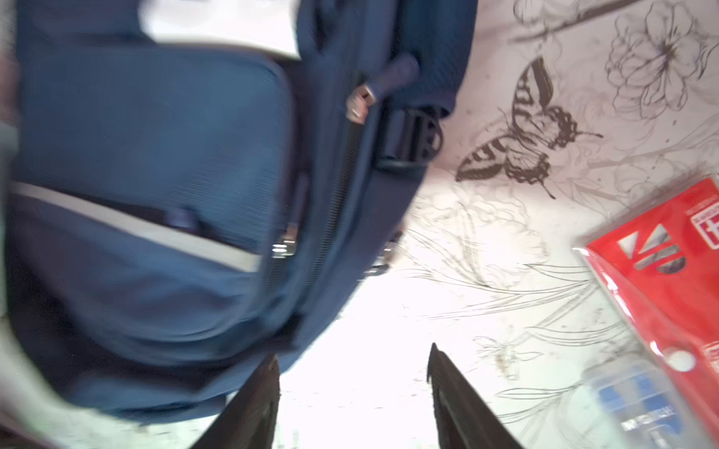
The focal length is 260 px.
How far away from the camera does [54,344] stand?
183 mm

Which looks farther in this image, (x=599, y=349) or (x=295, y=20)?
(x=599, y=349)

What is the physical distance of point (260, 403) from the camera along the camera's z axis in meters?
0.076

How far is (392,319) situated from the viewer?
215 millimetres

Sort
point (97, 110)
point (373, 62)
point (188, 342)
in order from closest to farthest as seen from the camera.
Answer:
1. point (373, 62)
2. point (188, 342)
3. point (97, 110)

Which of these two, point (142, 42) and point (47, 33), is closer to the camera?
point (142, 42)

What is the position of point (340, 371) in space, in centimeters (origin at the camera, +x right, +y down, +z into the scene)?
(-1.7, 12.0, 22.9)

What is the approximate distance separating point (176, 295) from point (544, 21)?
0.286m

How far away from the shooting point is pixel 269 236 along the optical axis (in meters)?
0.134

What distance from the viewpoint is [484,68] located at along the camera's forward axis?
18.5 cm

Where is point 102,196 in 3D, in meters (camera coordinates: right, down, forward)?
(-0.179, -0.018, 0.176)

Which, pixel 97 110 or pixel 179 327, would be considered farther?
pixel 97 110

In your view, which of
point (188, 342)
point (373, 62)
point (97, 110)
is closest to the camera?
point (373, 62)

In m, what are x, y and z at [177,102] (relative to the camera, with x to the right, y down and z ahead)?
(-0.112, -0.070, 0.156)

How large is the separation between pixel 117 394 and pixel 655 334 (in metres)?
0.342

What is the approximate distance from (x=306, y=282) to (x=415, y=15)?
0.467 feet

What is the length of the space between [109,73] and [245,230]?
0.158 metres

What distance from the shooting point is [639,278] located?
17.1cm

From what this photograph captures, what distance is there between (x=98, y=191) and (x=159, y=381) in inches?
5.08

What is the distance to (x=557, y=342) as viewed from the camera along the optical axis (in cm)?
19.1

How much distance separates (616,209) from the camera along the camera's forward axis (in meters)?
0.176

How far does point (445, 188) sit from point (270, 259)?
135 millimetres

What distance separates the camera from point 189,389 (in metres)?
0.159
